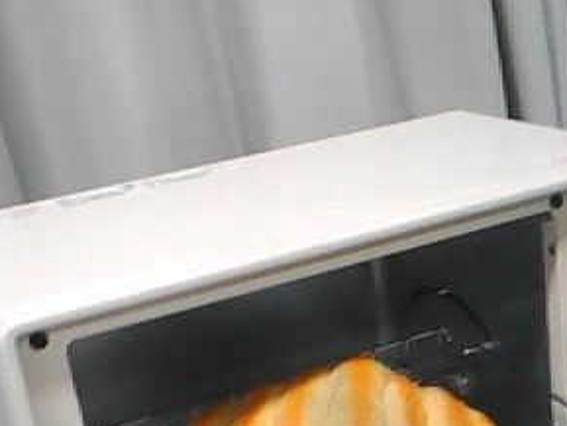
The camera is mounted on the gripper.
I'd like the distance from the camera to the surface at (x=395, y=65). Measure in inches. Close to 31.1 in.
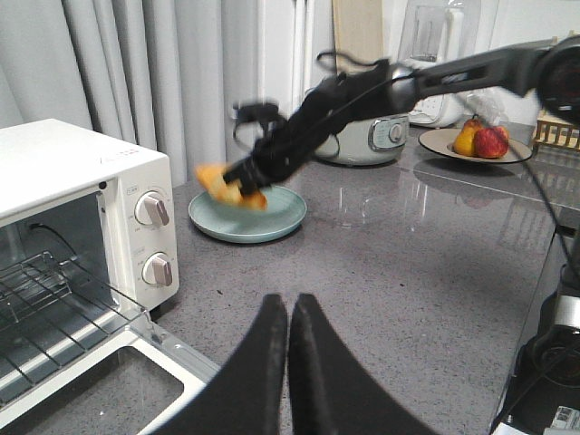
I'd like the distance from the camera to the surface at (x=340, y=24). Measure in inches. Close to 45.8 in.
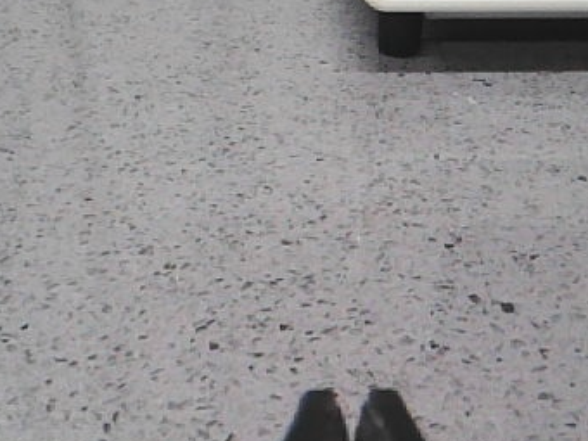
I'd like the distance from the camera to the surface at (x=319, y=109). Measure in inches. Close to 11.8 in.
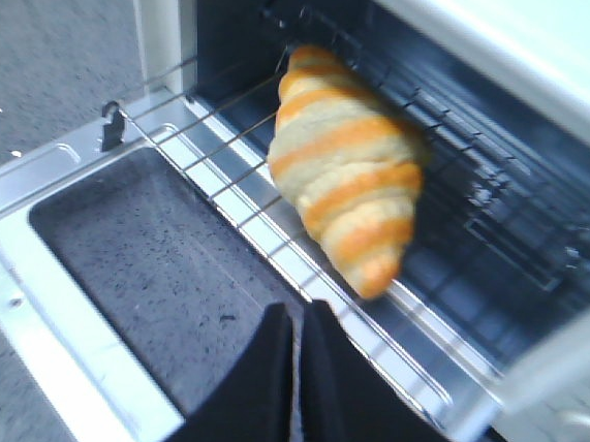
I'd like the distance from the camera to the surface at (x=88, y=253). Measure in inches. Close to 12.8 in.
